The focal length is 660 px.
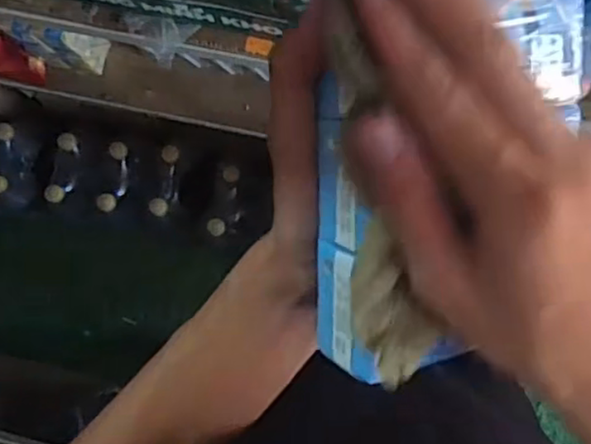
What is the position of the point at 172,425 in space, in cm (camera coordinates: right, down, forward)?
(-5.9, 9.4, 32.2)

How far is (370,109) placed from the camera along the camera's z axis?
0.691ft

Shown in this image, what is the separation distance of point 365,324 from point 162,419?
0.13 metres

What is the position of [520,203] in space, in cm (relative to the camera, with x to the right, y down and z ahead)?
(6.8, -0.7, 20.0)

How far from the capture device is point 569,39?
281mm

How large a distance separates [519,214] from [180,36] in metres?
0.36

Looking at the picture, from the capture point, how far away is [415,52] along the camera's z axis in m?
0.20

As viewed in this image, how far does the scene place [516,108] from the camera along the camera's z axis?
0.20 meters

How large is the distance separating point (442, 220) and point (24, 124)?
3.675 feet

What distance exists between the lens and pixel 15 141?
117.3cm

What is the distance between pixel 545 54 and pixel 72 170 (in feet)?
3.49

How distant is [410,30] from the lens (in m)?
0.20

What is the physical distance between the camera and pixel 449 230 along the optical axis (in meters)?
0.22

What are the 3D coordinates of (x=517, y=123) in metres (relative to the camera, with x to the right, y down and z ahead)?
(0.069, -0.032, 0.203)

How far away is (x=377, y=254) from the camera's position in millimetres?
233

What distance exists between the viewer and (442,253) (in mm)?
223
